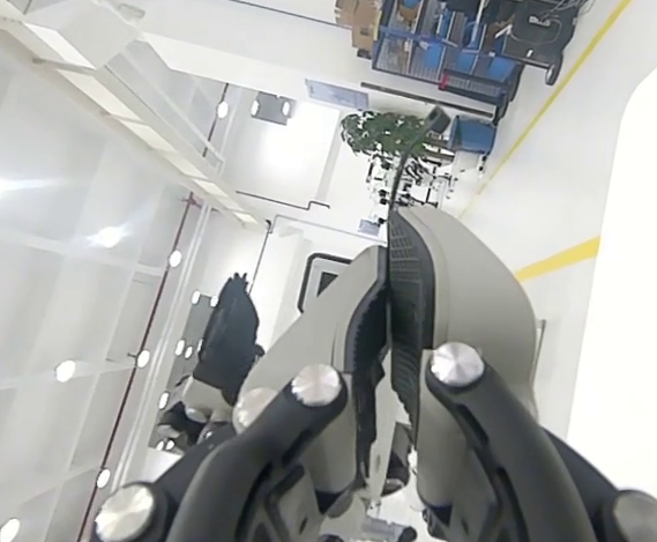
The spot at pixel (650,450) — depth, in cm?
About 45 centimeters from the camera.
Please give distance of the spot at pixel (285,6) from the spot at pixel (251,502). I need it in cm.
My estimate is 515 centimeters.
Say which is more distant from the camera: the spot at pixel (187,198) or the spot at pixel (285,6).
I'd go with the spot at pixel (187,198).
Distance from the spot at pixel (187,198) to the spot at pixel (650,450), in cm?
Around 775 centimeters, point to point.
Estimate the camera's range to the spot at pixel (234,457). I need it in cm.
It's roughly 8 centimeters from the lens.
